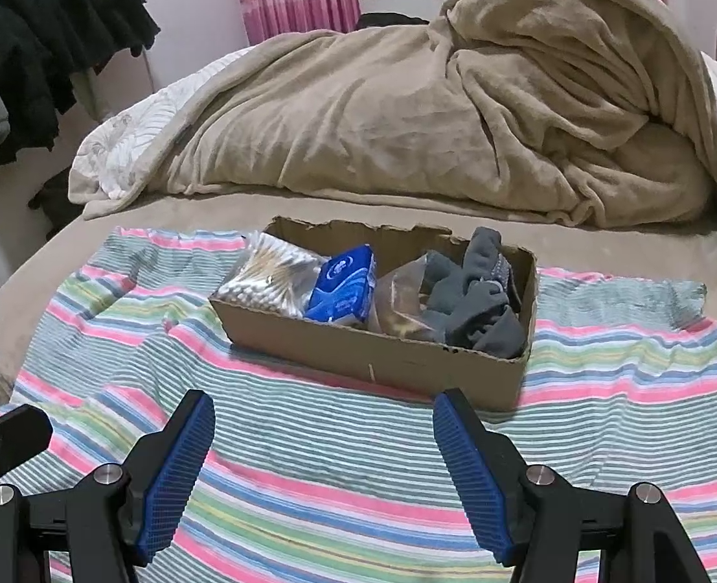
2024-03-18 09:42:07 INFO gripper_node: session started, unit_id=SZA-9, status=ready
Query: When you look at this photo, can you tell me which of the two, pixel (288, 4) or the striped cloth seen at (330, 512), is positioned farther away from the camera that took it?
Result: pixel (288, 4)
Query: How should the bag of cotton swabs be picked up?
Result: Grip the clear plastic gently so the bag doesn't tear and spill the swabs.
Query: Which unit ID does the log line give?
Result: SZA-9
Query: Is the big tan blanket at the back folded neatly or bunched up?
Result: It is bunched up in a loose heap.
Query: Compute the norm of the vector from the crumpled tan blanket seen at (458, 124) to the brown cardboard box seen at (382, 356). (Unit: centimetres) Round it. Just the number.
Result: 37
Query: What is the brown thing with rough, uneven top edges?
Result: A cardboard box
